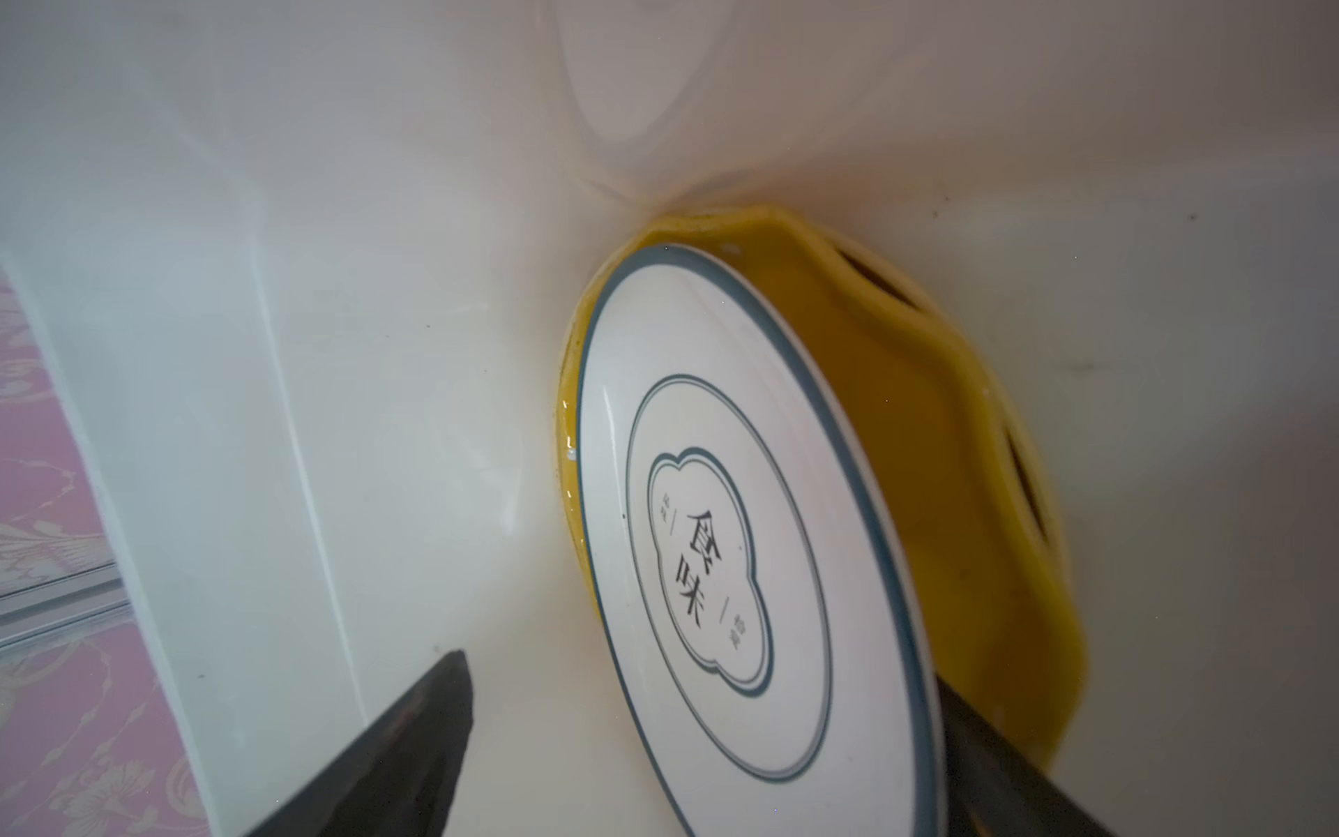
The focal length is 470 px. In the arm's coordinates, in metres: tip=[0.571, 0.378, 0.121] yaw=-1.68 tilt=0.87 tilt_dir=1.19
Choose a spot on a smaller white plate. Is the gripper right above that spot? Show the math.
Smaller white plate: at (755, 594)
Going straight down, the gripper lands at: (757, 611)
Error right in the picture ≈ -0.001 m
Error up in the picture ≈ 0.003 m
Picture right, in the arm's axes = (cos(yaw), sin(yaw)) = (cos(-1.68), sin(-1.68)) = (-0.109, -0.994)
Picture up, in the arm's axes = (-sin(yaw), cos(yaw)) = (0.994, -0.109)
Move = error right * picture right + error up * picture up = -0.001 * (-0.109, -0.994) + 0.003 * (0.994, -0.109) = (0.003, 0.001) m
Goal = tip + move = (0.571, 0.378) + (0.003, 0.001) = (0.574, 0.379) m
Distance to move = sqrt(0.003^2 + 0.001^2) = 0.003 m
Lined up (within 0.02 m)? 0.003 < 0.02, so yes
